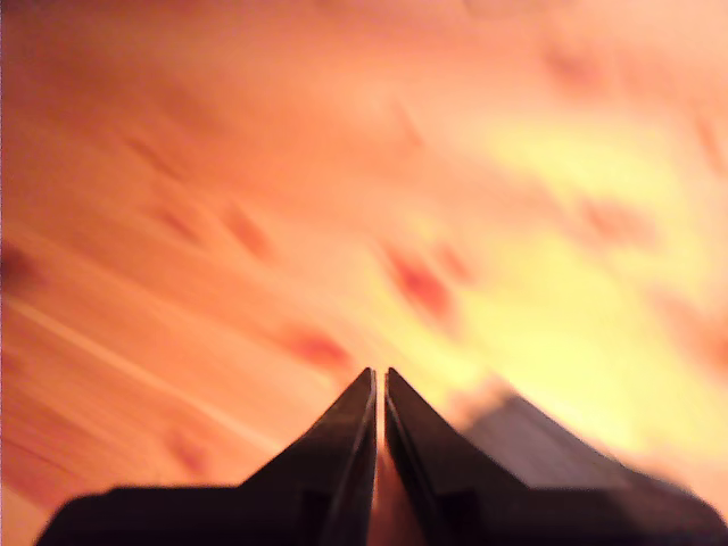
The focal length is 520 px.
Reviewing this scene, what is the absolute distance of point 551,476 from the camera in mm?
277

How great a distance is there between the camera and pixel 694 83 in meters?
0.396

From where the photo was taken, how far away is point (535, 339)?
0.315m

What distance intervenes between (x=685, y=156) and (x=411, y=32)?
0.804 feet

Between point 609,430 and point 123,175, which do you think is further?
point 123,175

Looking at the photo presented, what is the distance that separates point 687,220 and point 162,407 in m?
0.357

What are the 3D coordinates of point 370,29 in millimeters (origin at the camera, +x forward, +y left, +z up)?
(467, 0, 220)

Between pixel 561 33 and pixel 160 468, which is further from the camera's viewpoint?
pixel 561 33

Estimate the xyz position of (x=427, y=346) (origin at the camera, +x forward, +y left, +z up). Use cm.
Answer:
(32.1, -3.5, -4.6)

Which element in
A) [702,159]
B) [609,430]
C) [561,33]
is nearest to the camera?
[609,430]

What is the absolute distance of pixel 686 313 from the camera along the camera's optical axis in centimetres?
31.1

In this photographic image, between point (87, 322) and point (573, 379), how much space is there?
31.7cm

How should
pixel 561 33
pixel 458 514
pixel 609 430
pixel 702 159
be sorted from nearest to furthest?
pixel 458 514, pixel 609 430, pixel 702 159, pixel 561 33

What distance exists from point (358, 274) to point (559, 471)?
0.168 meters

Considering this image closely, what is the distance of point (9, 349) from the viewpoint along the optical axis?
0.353m

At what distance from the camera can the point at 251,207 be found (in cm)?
38.6

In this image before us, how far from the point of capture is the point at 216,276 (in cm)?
36.2

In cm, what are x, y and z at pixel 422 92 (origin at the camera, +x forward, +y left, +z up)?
(42.3, -4.2, 14.8)

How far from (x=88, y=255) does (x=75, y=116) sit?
15.2 centimetres

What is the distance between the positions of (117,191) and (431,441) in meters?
0.390

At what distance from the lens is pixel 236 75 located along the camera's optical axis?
1.496ft

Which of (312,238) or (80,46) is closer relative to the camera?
(312,238)

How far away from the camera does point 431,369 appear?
31.4 centimetres
